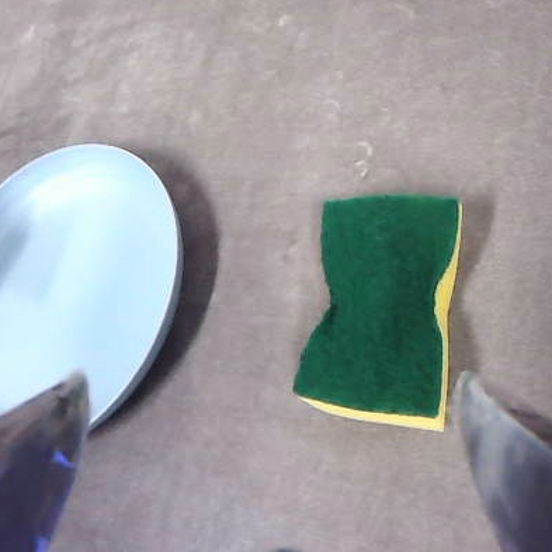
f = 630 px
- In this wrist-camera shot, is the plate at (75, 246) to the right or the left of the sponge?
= left
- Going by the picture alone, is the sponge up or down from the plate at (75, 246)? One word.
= down
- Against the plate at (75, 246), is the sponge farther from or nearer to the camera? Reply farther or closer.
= closer
